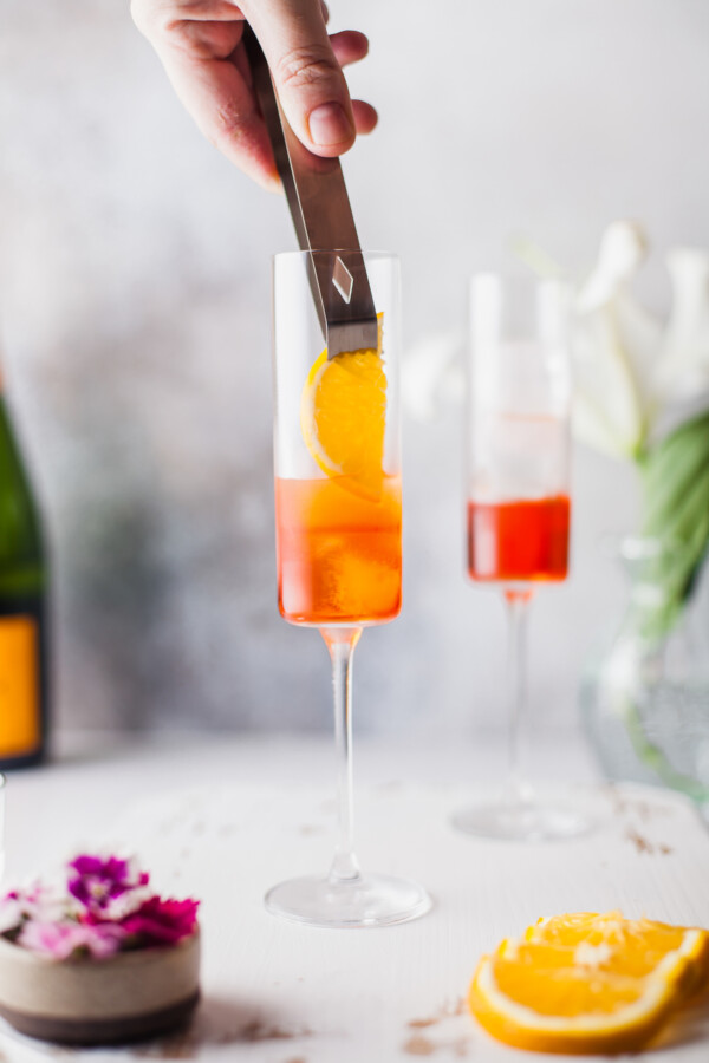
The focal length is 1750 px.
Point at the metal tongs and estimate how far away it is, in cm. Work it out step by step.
Pixel: (319, 223)
Opposite edges: (246, 25), (362, 349)
Span in the image = √((362 − 246)² + (349 − 25)²) = 344 px
Physical span ≈ 12.5 cm
Depth = focal length × physical span / span in the image = 1750 × 12.5 / 344 = 63.6 cm
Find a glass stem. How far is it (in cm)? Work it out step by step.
Pixel: (344, 745)
Opposite edges: (342, 627), (344, 880)
Span in the image = √((344 − 342)² + (880 − 627)²) = 253 px
Physical span ≈ 9.4 cm
Depth = focal length × physical span / span in the image = 1750 × 9.4 / 253 = 65.0 cm
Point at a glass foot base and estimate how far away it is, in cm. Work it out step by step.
Pixel: (348, 901)
Opposite edges: (265, 900), (430, 901)
Span in the image = √((430 − 265)² + (901 − 900)²) = 165 px
Physical span ≈ 6.2 cm
Depth = focal length × physical span / span in the image = 1750 × 6.2 / 165 = 65.8 cm
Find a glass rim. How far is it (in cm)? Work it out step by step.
Pixel: (335, 252)
Opposite edges: (271, 255), (397, 254)
Span in the image = √((397 − 271)² + (255 − 254)²) = 126 px
Physical span ≈ 4.6 cm
Depth = focal length × physical span / span in the image = 1750 × 4.6 / 126 = 63.9 cm
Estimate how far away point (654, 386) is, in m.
0.857
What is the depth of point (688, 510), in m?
0.852
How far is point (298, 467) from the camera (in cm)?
62.6
